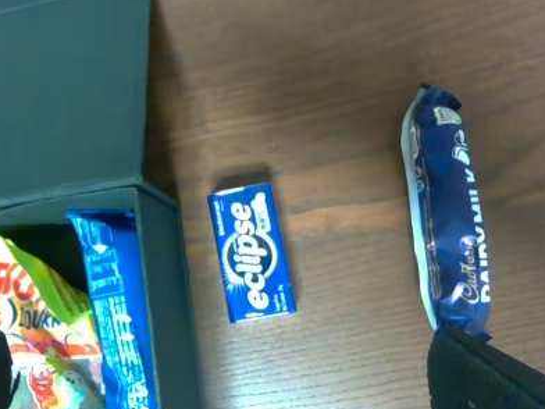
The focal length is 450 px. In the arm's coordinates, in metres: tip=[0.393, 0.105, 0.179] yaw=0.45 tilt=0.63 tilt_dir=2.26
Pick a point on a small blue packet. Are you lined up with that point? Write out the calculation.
Small blue packet: at (441, 180)
Going straight down, the gripper lands at: (262, 312)
Offset right in the picture ≈ 0.099 m
Offset up in the picture ≈ 0.074 m
Picture right, in the arm's axes = (cos(yaw), sin(yaw)) = (cos(0.45), sin(0.45)) = (0.900, 0.435)
Picture up, in the arm's axes = (-sin(yaw), cos(yaw)) = (-0.435, 0.900)
Move = offset right × picture right + offset up × picture up = 0.099 × (0.900, 0.435) + 0.074 × (-0.435, 0.900) = (0.057, 0.110) m
Goal = tip + move = (0.393, 0.105) + (0.057, 0.110) = (0.450, 0.215) m
Length of the move = √(0.057² + 0.110²) = 0.124 m
Lined up (within 0.02 m)? 0.124 ≥ 0.02, so no
